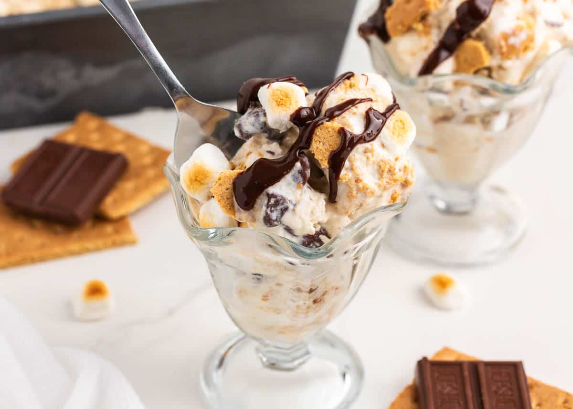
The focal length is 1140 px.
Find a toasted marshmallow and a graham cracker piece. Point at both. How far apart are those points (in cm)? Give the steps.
Toasted marshmallow: pixel (203, 171), depth ≈ 41.5 cm
Graham cracker piece: pixel (135, 154), depth ≈ 61.9 cm
Gap in the image plane ≈ 5.4 cm
Depth gap = 61.9 - 41.5 = 20.4 cm
Distance = √(gap in the image plane² + depth gap²) = √(5.4² + 20.4²) = 21.1 cm
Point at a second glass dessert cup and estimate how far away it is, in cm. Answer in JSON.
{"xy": [464, 160], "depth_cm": 54.3}
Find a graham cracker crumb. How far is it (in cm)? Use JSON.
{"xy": [226, 191], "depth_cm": 40.6}
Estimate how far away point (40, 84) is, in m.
0.635
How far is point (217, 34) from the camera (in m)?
0.636
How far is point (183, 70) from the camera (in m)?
0.654
